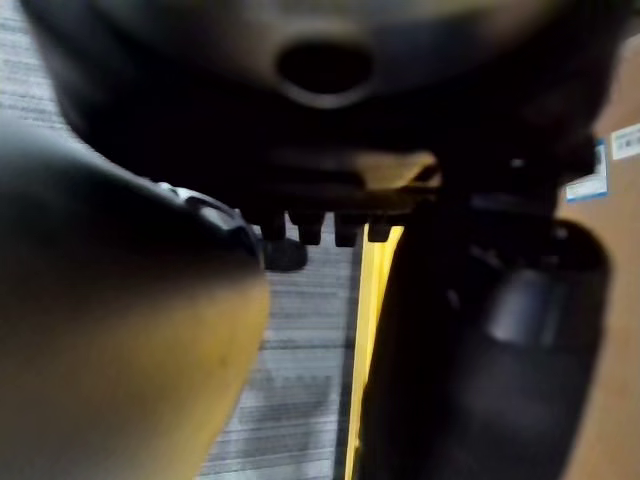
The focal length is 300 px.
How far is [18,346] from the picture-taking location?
0.05 meters

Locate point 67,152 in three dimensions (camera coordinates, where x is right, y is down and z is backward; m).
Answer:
(-0.069, -0.028, -0.078)

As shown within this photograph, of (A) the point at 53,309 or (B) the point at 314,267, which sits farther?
(B) the point at 314,267

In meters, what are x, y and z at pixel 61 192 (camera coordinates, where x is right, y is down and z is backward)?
(-0.062, -0.015, -0.068)

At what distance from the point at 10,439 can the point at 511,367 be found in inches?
2.52

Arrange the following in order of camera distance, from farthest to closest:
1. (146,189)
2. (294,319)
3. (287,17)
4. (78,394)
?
1. (294,319)
2. (146,189)
3. (78,394)
4. (287,17)

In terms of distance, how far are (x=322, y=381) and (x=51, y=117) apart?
675mm

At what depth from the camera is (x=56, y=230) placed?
6.3 centimetres

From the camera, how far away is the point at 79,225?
0.219 feet

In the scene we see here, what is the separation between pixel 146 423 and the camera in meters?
0.07

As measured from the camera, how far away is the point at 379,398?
0.06 metres

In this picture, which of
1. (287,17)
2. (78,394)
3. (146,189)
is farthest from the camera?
(146,189)

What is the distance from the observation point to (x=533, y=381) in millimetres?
41

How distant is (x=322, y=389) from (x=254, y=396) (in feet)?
0.47

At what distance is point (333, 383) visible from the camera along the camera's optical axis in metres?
0.67

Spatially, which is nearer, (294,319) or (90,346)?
(90,346)

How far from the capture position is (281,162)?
57 mm

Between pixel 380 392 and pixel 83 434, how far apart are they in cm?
5.0

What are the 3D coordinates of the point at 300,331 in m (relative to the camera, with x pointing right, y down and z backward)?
(-0.070, 0.157, -0.642)

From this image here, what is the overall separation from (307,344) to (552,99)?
0.65 m

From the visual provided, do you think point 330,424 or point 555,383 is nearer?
point 555,383

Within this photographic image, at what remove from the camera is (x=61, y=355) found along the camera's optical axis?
7.1 centimetres

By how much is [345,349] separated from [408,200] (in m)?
0.64
